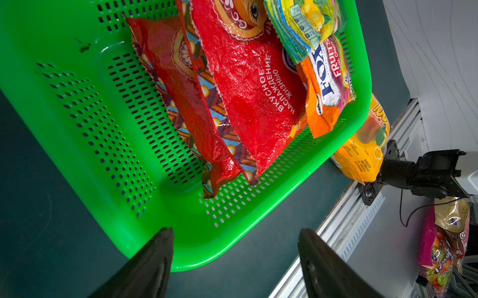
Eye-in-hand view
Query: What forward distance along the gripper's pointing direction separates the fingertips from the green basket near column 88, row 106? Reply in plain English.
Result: 8.6 cm along the approach axis.
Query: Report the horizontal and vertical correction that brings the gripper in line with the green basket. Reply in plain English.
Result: Shift 13.2 cm left and 4.9 cm up.
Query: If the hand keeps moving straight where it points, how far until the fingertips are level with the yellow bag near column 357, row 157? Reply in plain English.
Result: 20.1 cm from the fingertips.
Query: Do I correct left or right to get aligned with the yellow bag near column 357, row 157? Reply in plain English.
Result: My answer: right.
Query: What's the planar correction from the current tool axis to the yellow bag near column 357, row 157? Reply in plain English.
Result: It's 22.3 cm right and 7.1 cm down.
